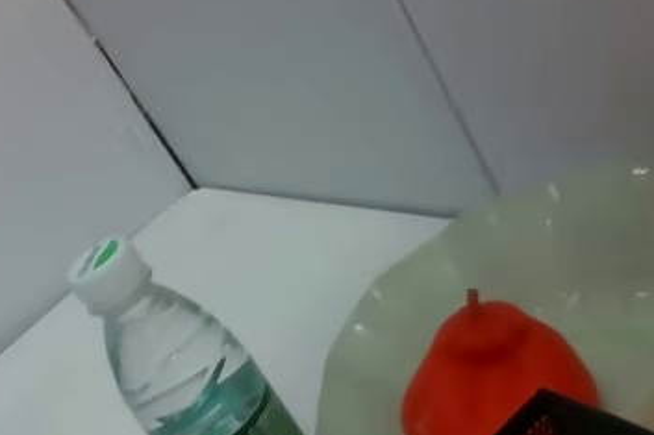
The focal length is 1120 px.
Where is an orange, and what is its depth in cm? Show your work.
Position in the image: (491, 387)
Endpoints: (403, 410), (562, 335)
Apparent size = sqrt((562 - 403)^2 + (410 - 335)^2) = 176 px
Physical size: about 7.8 cm
Depth = focal length * physical size / apparent size = 1120 * 7.8 / 176 = 49.6 cm
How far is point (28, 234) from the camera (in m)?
0.944
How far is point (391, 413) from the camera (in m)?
0.540
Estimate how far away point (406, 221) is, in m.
0.755
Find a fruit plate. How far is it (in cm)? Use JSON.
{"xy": [643, 252], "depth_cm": 54.7}
